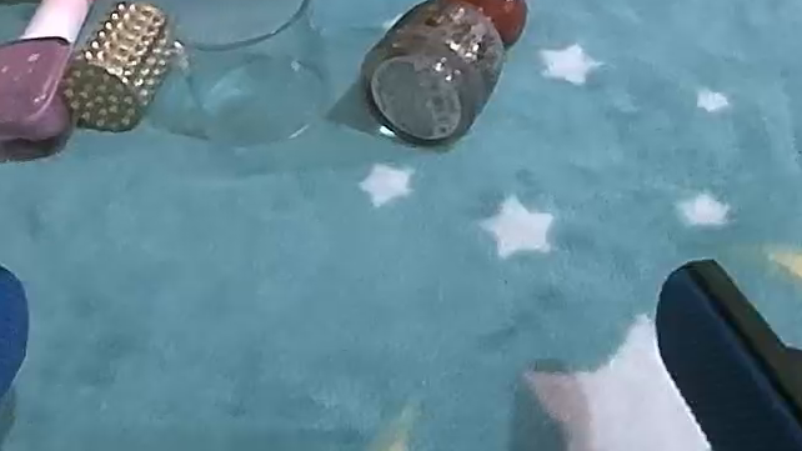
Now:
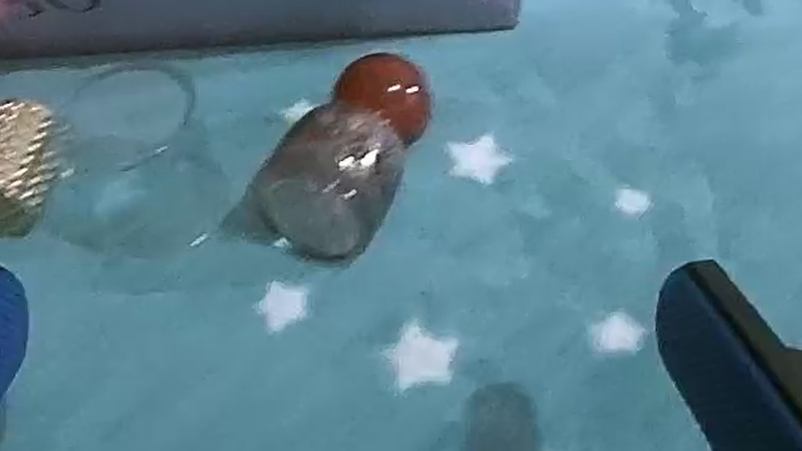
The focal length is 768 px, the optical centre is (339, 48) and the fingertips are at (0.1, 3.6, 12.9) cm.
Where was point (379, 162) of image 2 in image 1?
[482, 51]
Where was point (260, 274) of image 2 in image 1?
[364, 157]
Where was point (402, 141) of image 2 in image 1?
[501, 40]
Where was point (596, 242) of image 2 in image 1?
[683, 134]
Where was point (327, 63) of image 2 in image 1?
out of view
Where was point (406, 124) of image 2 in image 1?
[503, 26]
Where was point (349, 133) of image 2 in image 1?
[453, 21]
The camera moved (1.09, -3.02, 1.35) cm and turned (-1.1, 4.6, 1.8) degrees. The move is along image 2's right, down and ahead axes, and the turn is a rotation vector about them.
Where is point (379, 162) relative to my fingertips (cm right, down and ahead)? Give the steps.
Same point in image 1: (482, 51)
Lens distortion: small
Without the rotation = (482, 51) rotated by (1.1, -4.6, -1.8) degrees = (419, 33)
Disparity in y = 33 − 162 = -129 px
Pixels from centre = 33 − 48 = -15 px
Depth = (focal length × move down − pixels from centre × move ahead) ÷ disparity = (768 × (-3.02) − (-15) × 1.35) ÷ (-129) = (-2319.36 − (-20.25)) ÷ (-129) = -2299.11 ÷ (-129) = 17.8 cm
Right of the camera = (x − centre x) × depth ÷ focal length = (379 − 339) × 17.8 ÷ 768 = 0.9 cm
Down from the camera = (y − centre y) × depth ÷ focal length = (162 − 48) × 17.8 ÷ 768 = 2.6 cm
Offset = (right, down, depth) − fingertips = (0.9, 2.6, 17.8) − (0.1, 3.6, 12.9) = (0.8, -1.0, 4.9) cm
Would closing now pinch that exact spot? no
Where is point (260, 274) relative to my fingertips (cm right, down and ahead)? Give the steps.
Same point in image 1: (364, 157)
Lens distortion: small
Without the rotation = (364, 157) rotated by (1.1, -4.6, -1.8) degrees = (306, 142)
Disparity in y = 142 − 274 = -132 px
Pixels from centre = 142 − 48 = 94 px
Depth = (focal length × move down − pixels from centre × move ahead) ÷ disparity = (768 × (-3.02) − 94 × 1.35) ÷ (-132) = (-2319.36 − 126.9) ÷ (-132) = -2446.26 ÷ (-132) = 18.5 cm
Right of the camera ≈ -2.0 cm
Down from the camera ≈ 5.7 cm
Offset = (right, down, depth) − fingertips = (-2.0, 5.7, 18.5) − (0.1, 3.6, 12.9) = (-2.1, 2.1, 5.6) cm
Would closing now pinch that exact spot? no
